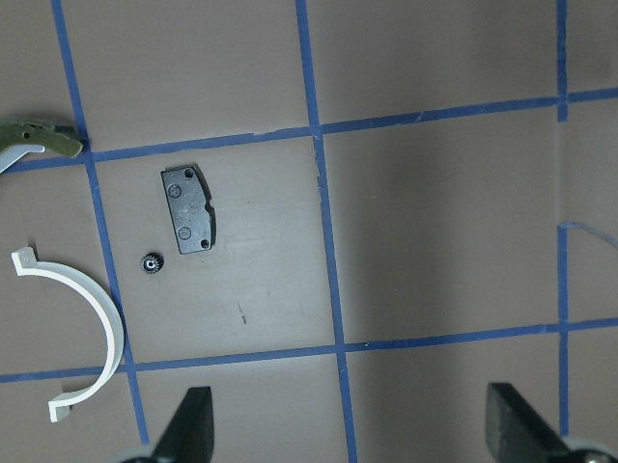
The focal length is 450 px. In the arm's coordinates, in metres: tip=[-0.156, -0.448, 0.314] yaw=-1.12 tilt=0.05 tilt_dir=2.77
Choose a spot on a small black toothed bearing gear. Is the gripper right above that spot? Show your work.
Small black toothed bearing gear: pixel (151, 260)
Going straight down, the gripper lands at: (336, 243)
Offset right in the image ≈ -0.198 m
Offset up in the image ≈ -0.015 m
Image right, in the arm's axes = (cos(yaw), sin(yaw)) = (cos(-1.12), sin(-1.12)) = (0.436, -0.900)
Image up, in the arm's axes = (-sin(yaw), cos(yaw)) = (0.900, 0.436)
Move = offset right × image right + offset up × image up = -0.198 × (0.436, -0.900) + (-0.015) × (0.900, 0.436) = (-0.100, 0.172) m
New position = tip + move = (-0.156, -0.448) + (-0.100, 0.172) = (-0.256, -0.276) m
Distance to move = √((-0.100)² + 0.172²) = 0.199 m
Lined up (within 0.02 m)? 0.199 ≥ 0.02, so no
